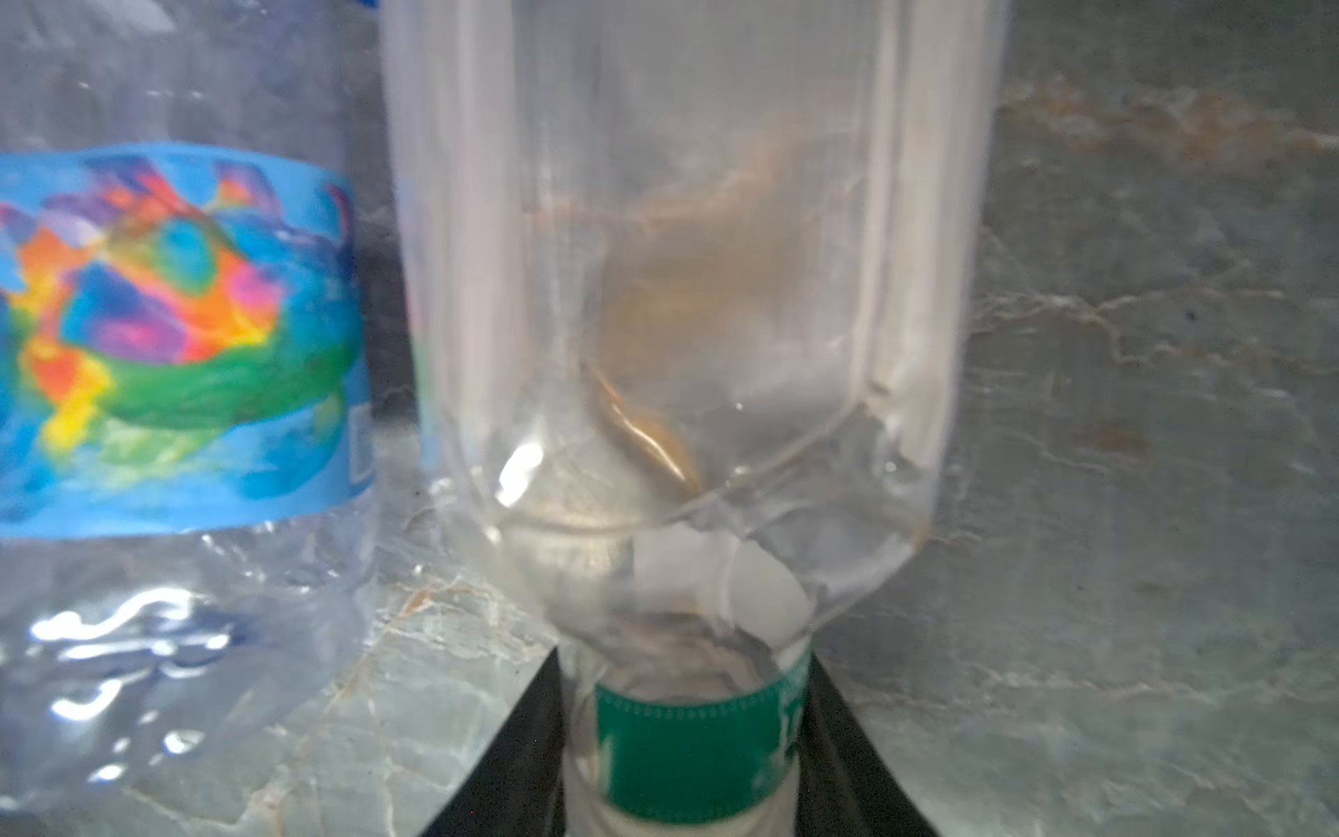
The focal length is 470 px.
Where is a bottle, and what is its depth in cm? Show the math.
Position in the image: (690, 181)
Endpoints: (423, 418), (950, 418)
Span in pixels = 950 - 423 = 527 px
Real span ≈ 11.2 cm
Distance = focal length × real span / span in pixels = 470 × 11.2 / 527 = 10.0 cm
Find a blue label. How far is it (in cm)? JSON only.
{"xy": [188, 390], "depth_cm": 6.3}
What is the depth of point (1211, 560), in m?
0.086
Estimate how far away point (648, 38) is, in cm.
9.0
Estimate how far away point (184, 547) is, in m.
0.071
